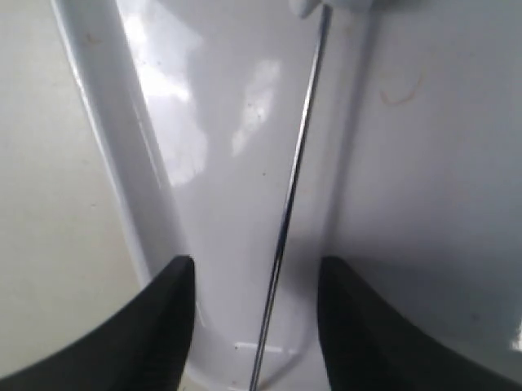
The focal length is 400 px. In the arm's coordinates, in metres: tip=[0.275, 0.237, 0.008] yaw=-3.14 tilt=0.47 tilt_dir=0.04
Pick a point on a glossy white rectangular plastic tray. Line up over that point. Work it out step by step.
Glossy white rectangular plastic tray: at (192, 85)
Spot straight below the gripper: (277, 261)
Offset right in the image ~ -0.034 m
Offset up in the image ~ 0.053 m
Image right, in the arm's axes = (cos(yaw), sin(yaw)) = (cos(-3.14), sin(-3.14)) = (-1.000, -0.002)
Image up, in the arm's axes = (-sin(yaw), cos(yaw)) = (0.002, -1.000)
Move = offset right * image right + offset up * image up = -0.034 * (-1.000, -0.002) + 0.053 * (0.002, -1.000) = (0.034, -0.053) m
Target = tip + move = (0.275, 0.237) + (0.034, -0.053) = (0.309, 0.184) m
Length of the move = sqrt(0.034**2 + (-0.053)**2) = 0.063 m
Lined up before the move (within 0.02 m)? 0.063 >= 0.02, so no
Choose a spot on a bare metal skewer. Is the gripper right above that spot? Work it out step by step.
Bare metal skewer: at (258, 364)
Spot straight below the gripper: (277, 261)
Offset right in the image ~ -0.003 m
Offset up in the image ~ -0.041 m
Image right, in the arm's axes = (cos(yaw), sin(yaw)) = (cos(-3.14), sin(-3.14)) = (-1.000, -0.002)
Image up, in the arm's axes = (-sin(yaw), cos(yaw)) = (0.002, -1.000)
Move = offset right * image right + offset up * image up = -0.003 * (-1.000, -0.002) + (-0.041) * (0.002, -1.000) = (0.003, 0.041) m
Target = tip + move = (0.275, 0.237) + (0.003, 0.041) = (0.278, 0.278) m
Length of the move = sqrt(0.003**2 + 0.041**2) = 0.041 m
Lined up (within 0.02 m)? 0.041 >= 0.02, so no
